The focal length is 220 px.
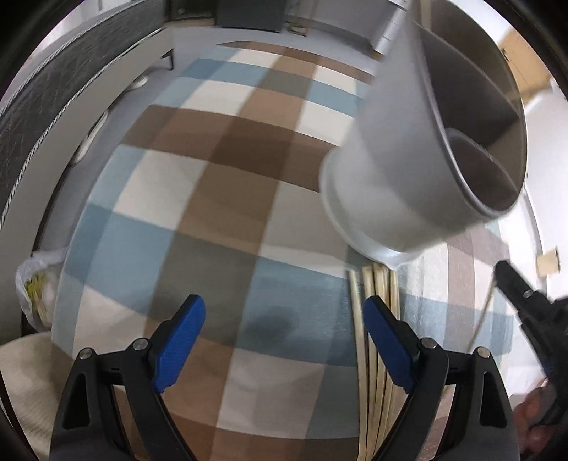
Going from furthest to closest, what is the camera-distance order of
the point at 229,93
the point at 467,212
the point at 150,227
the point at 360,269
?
1. the point at 229,93
2. the point at 360,269
3. the point at 150,227
4. the point at 467,212

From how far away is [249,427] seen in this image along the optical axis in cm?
10.6

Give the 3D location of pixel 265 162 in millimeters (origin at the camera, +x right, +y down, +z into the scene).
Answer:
(-15, -65, 172)

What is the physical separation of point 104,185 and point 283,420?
231 mm

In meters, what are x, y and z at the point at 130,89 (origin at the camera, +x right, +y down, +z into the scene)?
(-0.656, -0.652, 0.587)

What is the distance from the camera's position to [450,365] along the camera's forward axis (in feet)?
0.182

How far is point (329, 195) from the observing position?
0.147 m

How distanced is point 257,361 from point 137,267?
0.336 ft

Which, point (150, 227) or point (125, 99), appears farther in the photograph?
point (125, 99)

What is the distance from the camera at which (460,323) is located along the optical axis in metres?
0.162

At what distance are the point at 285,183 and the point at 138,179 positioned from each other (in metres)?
0.123

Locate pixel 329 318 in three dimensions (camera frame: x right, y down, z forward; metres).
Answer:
(0.031, 0.053, 0.142)

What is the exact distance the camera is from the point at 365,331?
5.57 inches

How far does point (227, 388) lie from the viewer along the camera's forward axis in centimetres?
11.4

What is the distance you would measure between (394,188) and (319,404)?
14.4 cm

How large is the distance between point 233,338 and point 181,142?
163mm

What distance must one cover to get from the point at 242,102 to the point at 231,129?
47 millimetres

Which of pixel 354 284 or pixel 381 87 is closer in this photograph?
pixel 381 87

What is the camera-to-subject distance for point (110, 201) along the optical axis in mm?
135

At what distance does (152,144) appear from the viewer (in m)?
0.158

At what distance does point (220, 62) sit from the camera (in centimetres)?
21.8

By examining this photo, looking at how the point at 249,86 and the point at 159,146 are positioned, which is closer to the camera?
the point at 159,146

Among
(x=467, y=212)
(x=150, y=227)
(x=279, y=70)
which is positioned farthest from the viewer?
(x=279, y=70)
